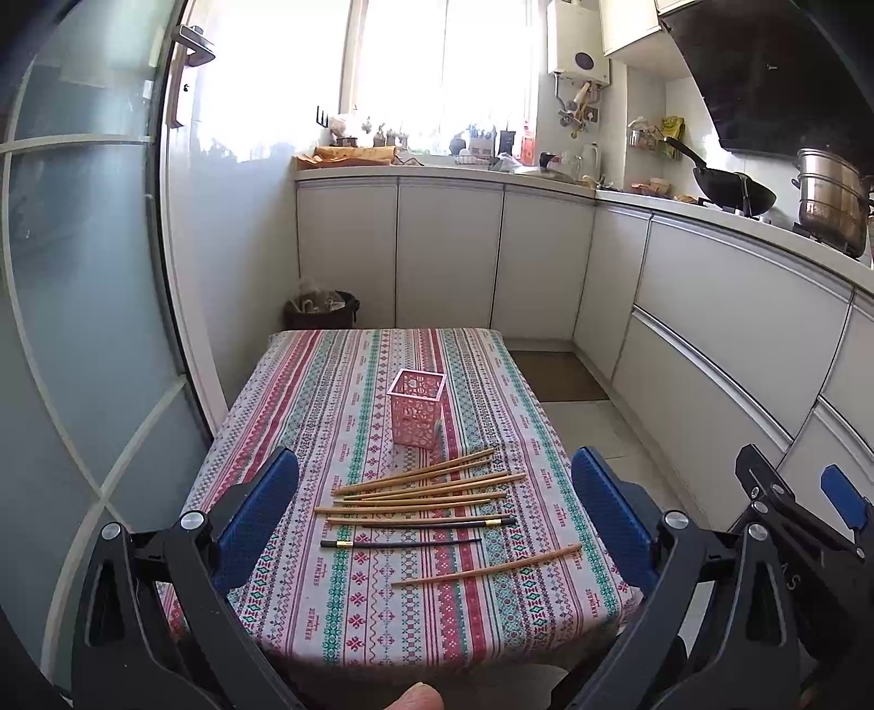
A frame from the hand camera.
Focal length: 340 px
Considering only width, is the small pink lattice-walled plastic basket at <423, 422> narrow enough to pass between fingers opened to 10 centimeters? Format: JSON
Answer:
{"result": true}
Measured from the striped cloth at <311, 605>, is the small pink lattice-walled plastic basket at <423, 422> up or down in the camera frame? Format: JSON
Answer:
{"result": "up"}
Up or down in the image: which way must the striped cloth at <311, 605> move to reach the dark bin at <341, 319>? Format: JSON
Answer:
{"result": "up"}
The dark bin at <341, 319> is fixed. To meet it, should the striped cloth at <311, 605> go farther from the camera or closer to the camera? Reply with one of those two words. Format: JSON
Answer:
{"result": "farther"}
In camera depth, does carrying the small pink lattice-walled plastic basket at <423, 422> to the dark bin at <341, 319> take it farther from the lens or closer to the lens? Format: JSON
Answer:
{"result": "farther"}
